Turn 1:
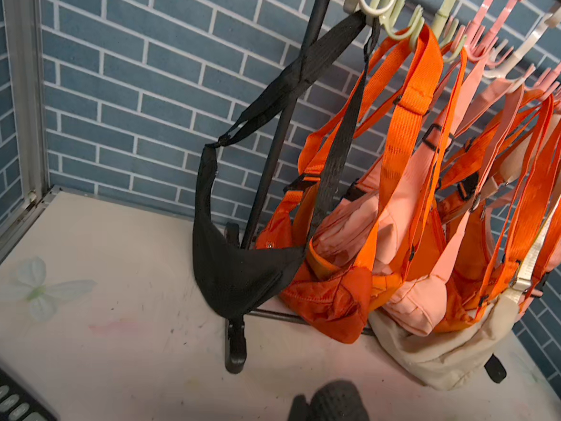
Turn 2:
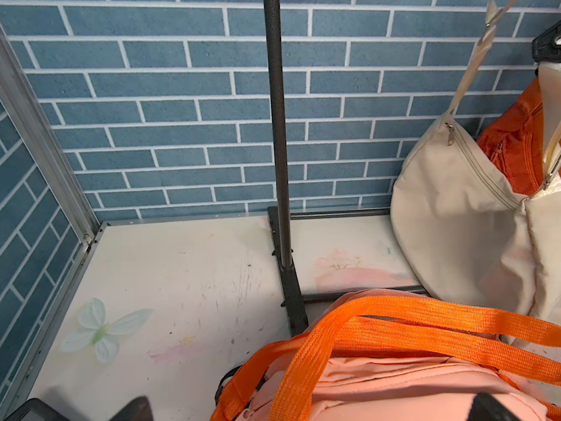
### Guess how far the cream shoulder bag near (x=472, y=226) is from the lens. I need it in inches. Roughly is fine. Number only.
17

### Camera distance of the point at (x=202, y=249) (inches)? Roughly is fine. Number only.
23

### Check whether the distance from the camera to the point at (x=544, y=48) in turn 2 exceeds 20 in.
nope

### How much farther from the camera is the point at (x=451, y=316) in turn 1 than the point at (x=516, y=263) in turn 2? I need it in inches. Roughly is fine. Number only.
7

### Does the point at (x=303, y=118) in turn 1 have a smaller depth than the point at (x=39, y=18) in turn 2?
nope

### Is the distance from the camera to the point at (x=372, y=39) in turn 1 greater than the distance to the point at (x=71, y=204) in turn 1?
nope

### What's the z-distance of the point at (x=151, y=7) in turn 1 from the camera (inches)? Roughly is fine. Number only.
21

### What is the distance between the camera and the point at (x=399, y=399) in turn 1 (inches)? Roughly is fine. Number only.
21

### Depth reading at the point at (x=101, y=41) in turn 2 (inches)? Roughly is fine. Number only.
19

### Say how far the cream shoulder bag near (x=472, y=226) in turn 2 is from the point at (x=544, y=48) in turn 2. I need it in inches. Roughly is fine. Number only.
11

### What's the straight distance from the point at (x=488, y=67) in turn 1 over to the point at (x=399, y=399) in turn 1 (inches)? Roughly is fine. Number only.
21

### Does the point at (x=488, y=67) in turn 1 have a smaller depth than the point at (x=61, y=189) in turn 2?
yep

